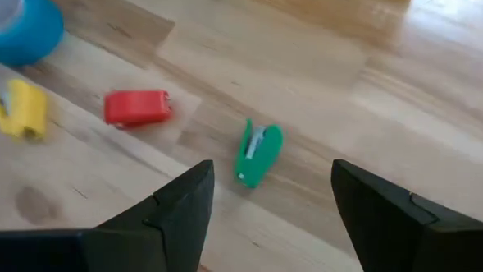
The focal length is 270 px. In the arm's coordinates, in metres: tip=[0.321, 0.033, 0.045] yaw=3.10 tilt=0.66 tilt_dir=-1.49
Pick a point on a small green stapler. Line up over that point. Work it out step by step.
Small green stapler: at (262, 140)
Where the gripper would land: (278, 181)
Gap right in the image: about -0.009 m
Gap up in the image: about 0.023 m
Image right, in the arm's axes = (cos(yaw), sin(yaw)) = (cos(3.10), sin(3.10)) = (-0.999, 0.042)
Image up, in the arm's axes = (-sin(yaw), cos(yaw)) = (-0.042, -0.999)
Move = gap right * image right + gap up * image up = -0.009 * (-0.999, 0.042) + 0.023 * (-0.042, -0.999) = (0.008, -0.023) m
Goal = tip + move = (0.321, 0.033) + (0.008, -0.023) = (0.329, 0.010) m
Distance to move = sqrt(0.008^2 + (-0.023)^2) = 0.024 m
Lined up to begin with (within 0.02 m)? 0.024 >= 0.02, so no
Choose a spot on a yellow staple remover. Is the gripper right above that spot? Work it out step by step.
Yellow staple remover: at (20, 108)
Where the gripper would land: (278, 181)
Gap right in the image: about -0.163 m
Gap up in the image: about 0.043 m
Image right, in the arm's axes = (cos(yaw), sin(yaw)) = (cos(3.10), sin(3.10)) = (-0.999, 0.042)
Image up, in the arm's axes = (-sin(yaw), cos(yaw)) = (-0.042, -0.999)
Move = gap right * image right + gap up * image up = -0.163 * (-0.999, 0.042) + 0.043 * (-0.042, -0.999) = (0.161, -0.050) m
Goal = tip + move = (0.321, 0.033) + (0.161, -0.050) = (0.482, -0.017) m
Distance to move = sqrt(0.161^2 + (-0.050)^2) = 0.169 m
Lined up (within 0.02 m)? 0.169 >= 0.02, so no
